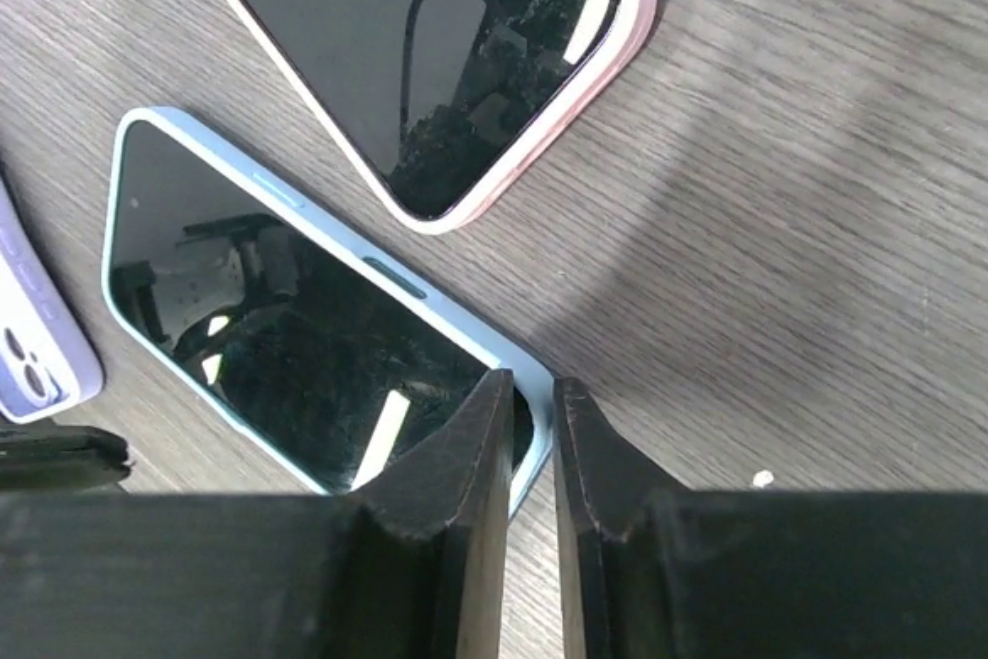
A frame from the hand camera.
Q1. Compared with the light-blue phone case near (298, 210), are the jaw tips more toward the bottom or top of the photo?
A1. bottom

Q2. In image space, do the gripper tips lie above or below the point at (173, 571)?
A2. above

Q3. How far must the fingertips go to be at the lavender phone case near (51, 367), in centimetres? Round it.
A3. ~22 cm

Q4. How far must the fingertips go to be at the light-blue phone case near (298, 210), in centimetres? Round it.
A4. ~8 cm

